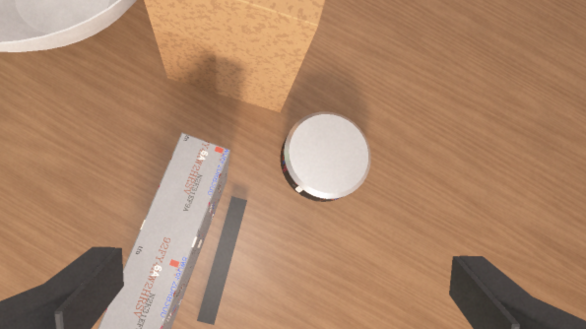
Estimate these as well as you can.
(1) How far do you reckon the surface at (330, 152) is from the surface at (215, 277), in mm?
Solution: 155 mm.
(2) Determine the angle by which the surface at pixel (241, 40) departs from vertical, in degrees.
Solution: 0 degrees.
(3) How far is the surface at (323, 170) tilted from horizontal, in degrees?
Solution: 0 degrees.
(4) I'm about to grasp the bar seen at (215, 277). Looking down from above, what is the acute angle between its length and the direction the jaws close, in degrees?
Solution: 78 degrees.
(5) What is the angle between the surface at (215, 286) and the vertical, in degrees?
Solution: 90 degrees.
